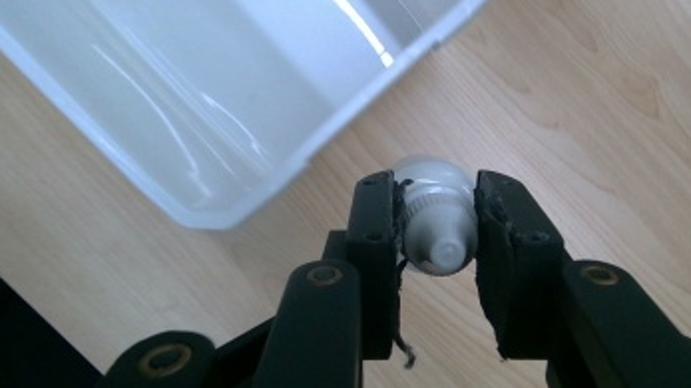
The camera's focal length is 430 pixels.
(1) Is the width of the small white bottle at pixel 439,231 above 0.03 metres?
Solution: No.
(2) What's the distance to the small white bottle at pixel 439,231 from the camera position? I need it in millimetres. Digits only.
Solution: 94
